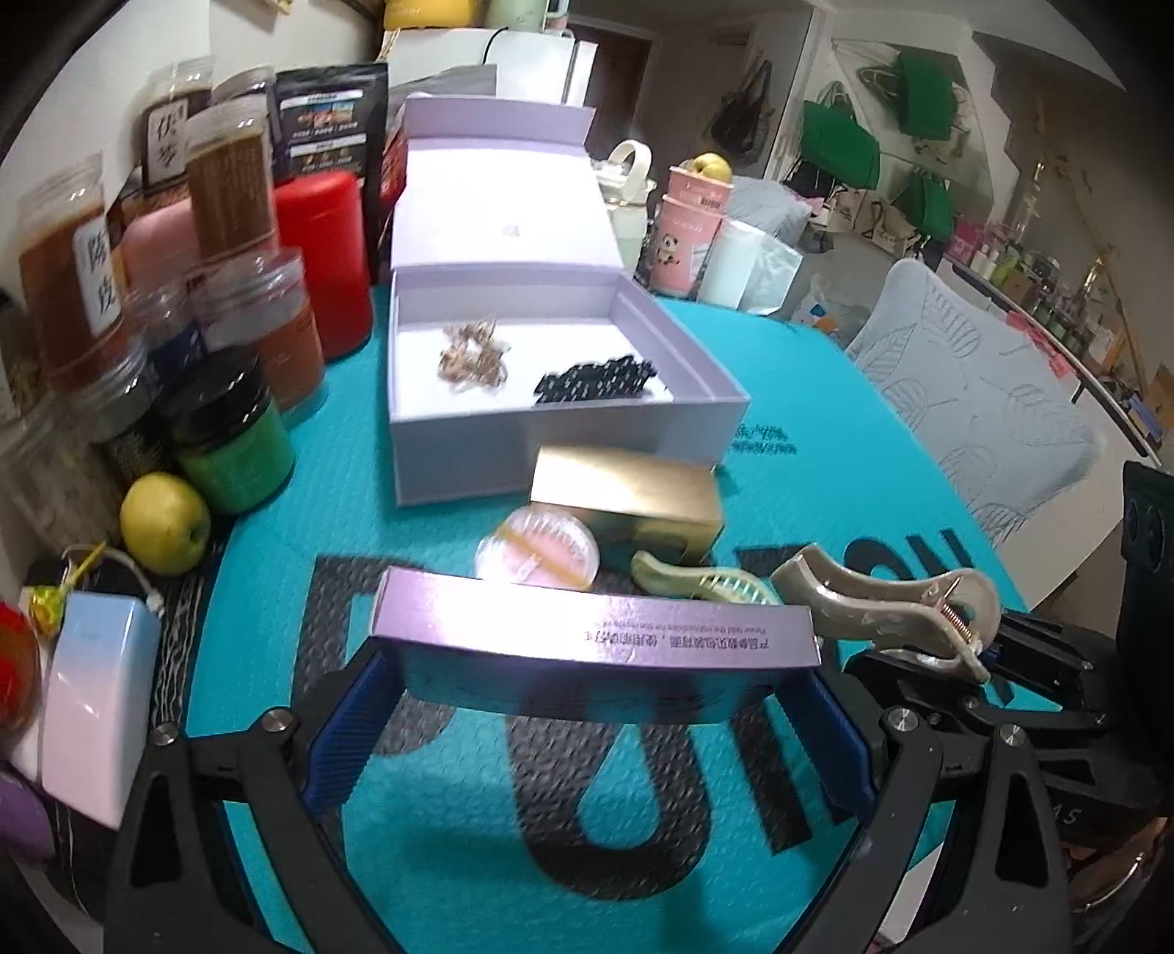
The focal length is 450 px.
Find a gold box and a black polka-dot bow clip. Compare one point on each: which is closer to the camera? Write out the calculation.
Gold box: pixel (662, 505), depth ~ 22.5 cm
Black polka-dot bow clip: pixel (625, 376), depth ~ 33.5 cm
Comparison: 22.5 < 33.5
Closer to the camera: gold box
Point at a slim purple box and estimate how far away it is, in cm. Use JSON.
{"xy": [475, 643], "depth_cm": 7.2}
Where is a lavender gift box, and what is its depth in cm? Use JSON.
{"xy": [503, 230], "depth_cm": 37.1}
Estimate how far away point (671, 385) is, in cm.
36.2
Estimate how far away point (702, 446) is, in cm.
29.5
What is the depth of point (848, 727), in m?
0.066
